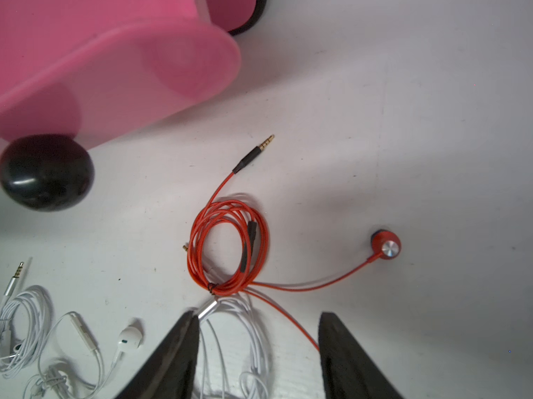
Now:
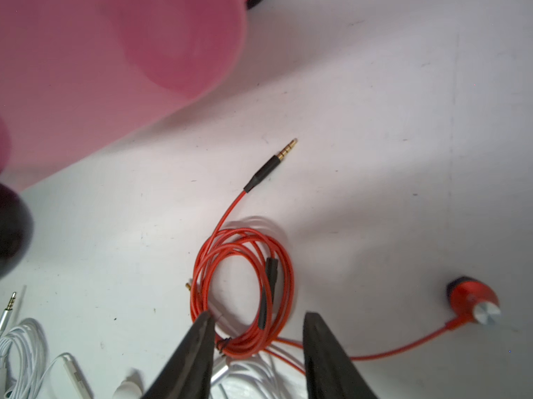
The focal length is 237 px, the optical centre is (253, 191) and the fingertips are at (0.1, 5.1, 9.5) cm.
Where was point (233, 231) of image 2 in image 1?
[222, 203]
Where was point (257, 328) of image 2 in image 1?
[238, 273]
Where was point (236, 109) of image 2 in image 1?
[228, 111]
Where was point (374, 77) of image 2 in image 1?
[331, 92]
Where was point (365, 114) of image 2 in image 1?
[323, 118]
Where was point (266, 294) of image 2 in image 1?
[246, 250]
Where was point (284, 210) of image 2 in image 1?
[262, 188]
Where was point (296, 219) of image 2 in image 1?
[271, 194]
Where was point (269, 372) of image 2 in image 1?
[247, 306]
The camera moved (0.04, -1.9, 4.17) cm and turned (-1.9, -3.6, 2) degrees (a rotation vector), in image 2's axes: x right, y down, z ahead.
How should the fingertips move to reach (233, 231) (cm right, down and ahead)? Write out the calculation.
Match in image 1: (222, 203)
Lens distortion: small
With the camera's turn undone = (222, 203) rotated by (1.9, 3.6, -2) degrees = (237, 196)
Parallax in y = 196 - 231 = -35 px
Pixels from centre = 196 - 191 = 5 px
Depth = (focal length * move down - pixels from centre * move ahead) / parallax = (237 * (-1.9) - 5 * 4.17) / (-35) = (-450.3 - 20.85) / (-35) = -471.15 / (-35) = 13.5 cm
Right of the camera ~ -1.1 cm
Down from the camera ~ 2.1 cm
From the fingertips = (right, down, depth) - fingertips = (-1.1, 2.1, 13.5) - (0.1, 5.1, 9.5) = (-1.2, -3.0, 4.0) cm
Would closing now pinch that exact spot? no
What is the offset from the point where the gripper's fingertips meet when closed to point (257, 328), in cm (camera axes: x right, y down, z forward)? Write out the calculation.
Match in image 1: (238, 273)
Lens distortion: small
With the camera's turn undone = (238, 273) rotated by (1.9, 3.6, -2) degrees = (256, 264)
Parallax in y = 264 - 328 = -64 px
Pixels from centre = 264 - 191 = 73 px
Depth = (focal length * move down - pixels from centre * move ahead) / parallax = (237 * (-1.9) - 73 * 4.17) / (-64) = (-450.3 - 304.41) / (-64) = -754.71 / (-64) = 11.8 cm
Right of the camera ~ 0.2 cm
Down from the camera ~ 6.4 cm
From the fingertips = (right, down, depth) - fingertips = (0.2, 6.4, 11.8) - (0.1, 5.1, 9.5) = (0.1, 1.3, 2.3) cm
Would closing now pinch that exact spot? no
